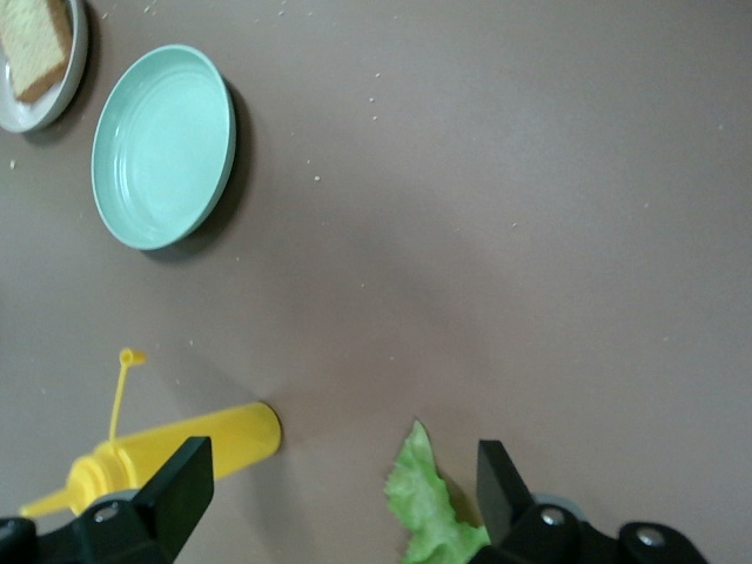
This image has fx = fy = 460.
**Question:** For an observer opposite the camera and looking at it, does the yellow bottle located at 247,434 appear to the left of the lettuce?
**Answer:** no

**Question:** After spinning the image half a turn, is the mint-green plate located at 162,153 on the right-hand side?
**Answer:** yes

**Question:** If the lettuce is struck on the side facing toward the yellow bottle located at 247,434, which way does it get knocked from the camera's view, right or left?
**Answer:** right

